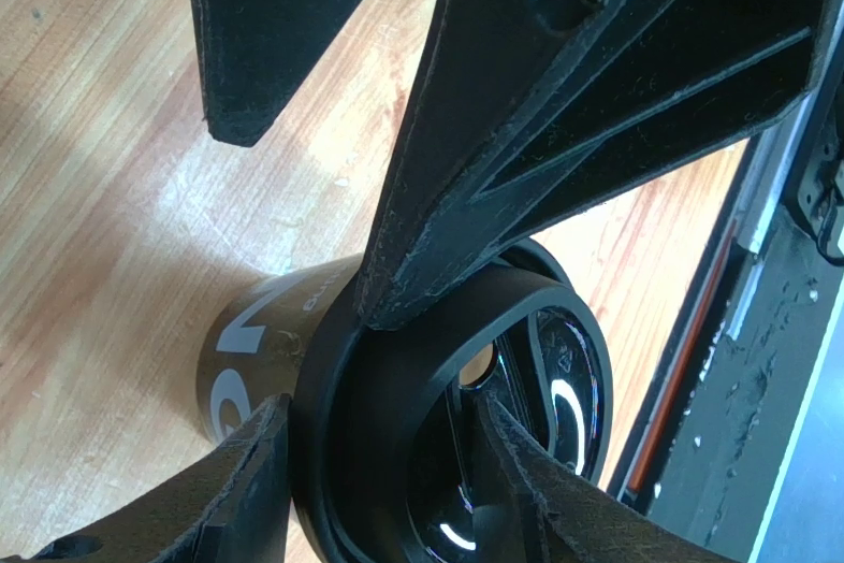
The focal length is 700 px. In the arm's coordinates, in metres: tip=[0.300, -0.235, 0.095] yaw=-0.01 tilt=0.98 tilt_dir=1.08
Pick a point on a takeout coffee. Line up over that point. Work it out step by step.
Takeout coffee: pixel (245, 359)
Going straight down, the gripper lands at: (382, 420)
Gap right in the picture ≈ -0.015 m
Gap up in the picture ≈ 0.011 m
Picture right, in the arm's axes = (cos(yaw), sin(yaw)) = (cos(-0.01), sin(-0.01)) = (1.000, -0.010)
Picture up, in the arm's axes = (-sin(yaw), cos(yaw)) = (0.010, 1.000)
Move = gap right × picture right + gap up × picture up = -0.015 × (1.000, -0.010) + 0.011 × (0.010, 1.000) = (-0.015, 0.011) m
New position = tip + move = (0.300, -0.235) + (-0.015, 0.011) = (0.285, -0.224) m
Length of the move = √((-0.015)² + 0.011²) = 0.019 m
Lined up before moving (within 0.02 m)? 0.019 < 0.02, so yes
